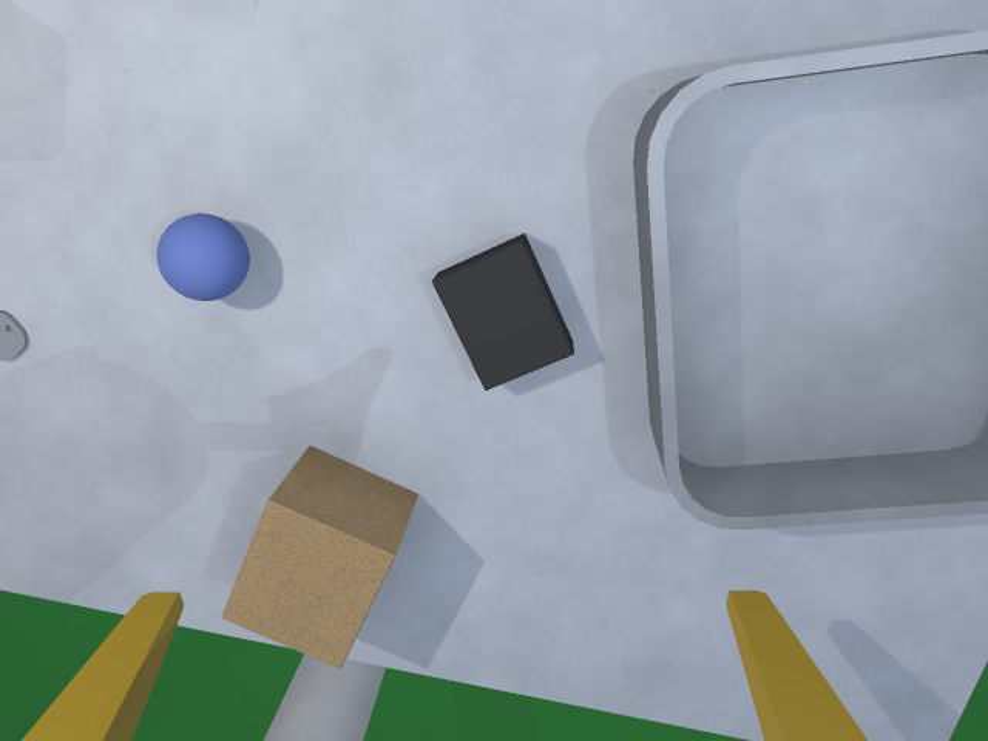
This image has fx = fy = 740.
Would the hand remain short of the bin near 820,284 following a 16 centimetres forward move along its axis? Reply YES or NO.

YES

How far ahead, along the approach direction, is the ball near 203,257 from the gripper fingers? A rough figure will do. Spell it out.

Twenty-two centimetres

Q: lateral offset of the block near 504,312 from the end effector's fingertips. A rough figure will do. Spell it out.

One centimetre right

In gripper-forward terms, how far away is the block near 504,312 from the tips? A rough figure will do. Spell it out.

Twenty-two centimetres

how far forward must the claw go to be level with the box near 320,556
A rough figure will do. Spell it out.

Sixteen centimetres

